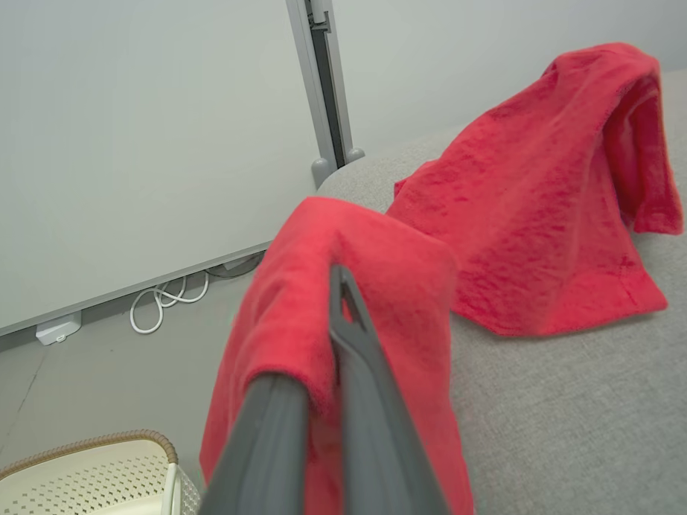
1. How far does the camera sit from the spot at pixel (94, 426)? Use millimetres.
642 millimetres
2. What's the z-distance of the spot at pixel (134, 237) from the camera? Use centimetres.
75.2 centimetres
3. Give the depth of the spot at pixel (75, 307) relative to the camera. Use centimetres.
80.9 centimetres
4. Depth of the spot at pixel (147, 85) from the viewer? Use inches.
23.7 inches
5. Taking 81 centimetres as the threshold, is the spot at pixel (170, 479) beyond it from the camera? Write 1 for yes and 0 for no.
0
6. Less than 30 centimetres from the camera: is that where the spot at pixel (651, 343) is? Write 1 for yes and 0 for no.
1
